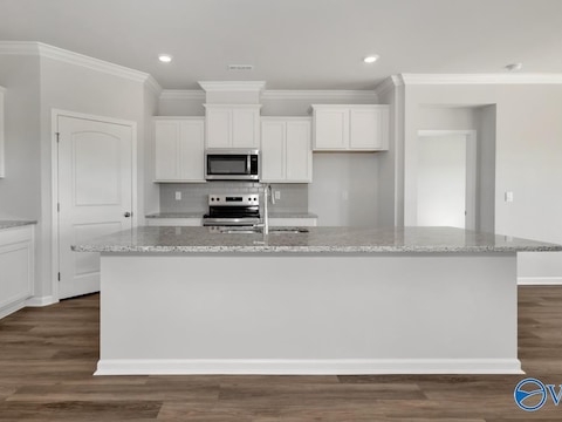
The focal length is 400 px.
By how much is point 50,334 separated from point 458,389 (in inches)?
117

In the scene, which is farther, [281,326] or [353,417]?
[281,326]

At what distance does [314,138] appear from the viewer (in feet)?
17.3

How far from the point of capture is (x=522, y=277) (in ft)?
16.9

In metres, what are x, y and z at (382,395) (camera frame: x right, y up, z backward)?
(0.57, -1.04, -2.31)

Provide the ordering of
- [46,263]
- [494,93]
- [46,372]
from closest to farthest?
[46,372], [46,263], [494,93]

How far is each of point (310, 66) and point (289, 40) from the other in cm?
79

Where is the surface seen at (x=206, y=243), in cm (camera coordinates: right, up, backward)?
(-43, -19, -231)

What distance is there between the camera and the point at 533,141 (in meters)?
5.07

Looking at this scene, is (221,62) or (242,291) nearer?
(242,291)

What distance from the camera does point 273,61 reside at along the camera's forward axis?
4.39 meters

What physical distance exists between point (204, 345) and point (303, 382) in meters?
0.65

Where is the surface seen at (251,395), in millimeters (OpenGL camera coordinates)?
(-171, -1038, -2268)

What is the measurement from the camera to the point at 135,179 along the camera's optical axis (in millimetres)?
4681

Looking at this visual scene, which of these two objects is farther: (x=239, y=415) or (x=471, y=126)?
(x=471, y=126)

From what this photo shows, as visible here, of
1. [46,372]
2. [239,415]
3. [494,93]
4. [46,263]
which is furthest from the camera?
[494,93]

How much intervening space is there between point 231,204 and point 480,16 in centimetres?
337

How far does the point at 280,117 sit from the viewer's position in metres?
5.28

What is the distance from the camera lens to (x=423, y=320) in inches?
102

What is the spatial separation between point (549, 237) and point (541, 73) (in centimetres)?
197

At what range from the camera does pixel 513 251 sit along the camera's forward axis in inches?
94.3

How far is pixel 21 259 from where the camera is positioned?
3.69 meters

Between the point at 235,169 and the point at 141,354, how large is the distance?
2.99 metres
